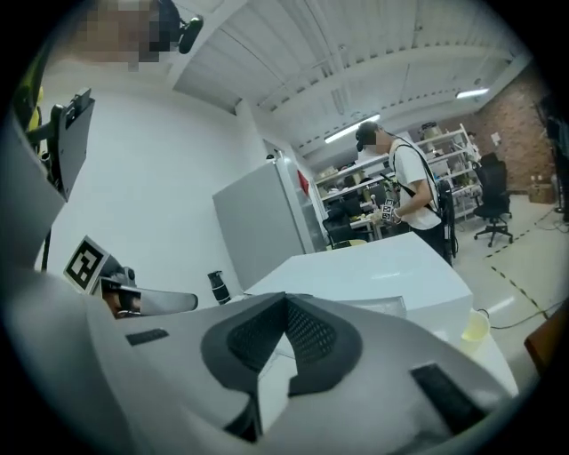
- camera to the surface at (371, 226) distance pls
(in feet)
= 7.3
